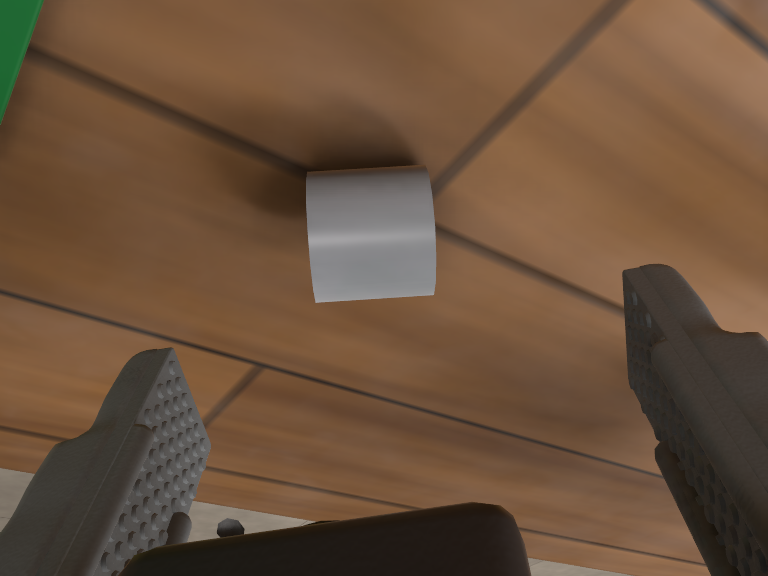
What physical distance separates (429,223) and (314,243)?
0.03m

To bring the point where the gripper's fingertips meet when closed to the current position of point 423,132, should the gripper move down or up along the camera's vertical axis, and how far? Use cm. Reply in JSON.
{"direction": "up", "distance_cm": 5.6}

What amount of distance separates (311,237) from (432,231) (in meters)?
0.03

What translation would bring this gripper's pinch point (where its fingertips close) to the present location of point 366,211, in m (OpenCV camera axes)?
(-0.008, -0.034, 0.014)

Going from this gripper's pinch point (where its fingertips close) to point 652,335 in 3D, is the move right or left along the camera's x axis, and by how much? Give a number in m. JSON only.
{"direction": "right", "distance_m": 0.044}

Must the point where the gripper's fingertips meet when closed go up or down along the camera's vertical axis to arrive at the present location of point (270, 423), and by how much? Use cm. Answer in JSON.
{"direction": "down", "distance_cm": 4.0}

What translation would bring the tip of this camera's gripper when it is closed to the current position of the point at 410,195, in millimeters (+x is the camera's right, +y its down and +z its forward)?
(2, -38, 15)

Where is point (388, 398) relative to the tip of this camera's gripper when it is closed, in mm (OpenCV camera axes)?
(-2, 28, 133)

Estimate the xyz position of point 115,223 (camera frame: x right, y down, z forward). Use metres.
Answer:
(-0.075, -0.018, 0.201)

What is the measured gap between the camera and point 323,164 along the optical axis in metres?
0.19

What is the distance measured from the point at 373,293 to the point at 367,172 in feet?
0.10

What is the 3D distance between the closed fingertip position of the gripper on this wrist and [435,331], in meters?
0.10

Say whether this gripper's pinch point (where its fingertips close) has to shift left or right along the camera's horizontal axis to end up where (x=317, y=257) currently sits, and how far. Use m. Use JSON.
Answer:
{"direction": "left", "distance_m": 0.020}

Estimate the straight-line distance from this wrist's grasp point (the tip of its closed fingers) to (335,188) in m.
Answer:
0.05

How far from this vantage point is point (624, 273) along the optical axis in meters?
0.14

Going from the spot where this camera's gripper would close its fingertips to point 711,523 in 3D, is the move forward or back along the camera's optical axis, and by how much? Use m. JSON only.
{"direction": "back", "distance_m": 0.044}

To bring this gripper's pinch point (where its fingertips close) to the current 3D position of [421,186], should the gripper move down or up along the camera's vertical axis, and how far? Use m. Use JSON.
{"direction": "up", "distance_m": 0.041}

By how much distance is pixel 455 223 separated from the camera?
211mm

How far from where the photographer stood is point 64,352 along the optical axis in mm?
249

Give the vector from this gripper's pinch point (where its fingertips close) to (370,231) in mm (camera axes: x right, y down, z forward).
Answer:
(-7, -30, 13)
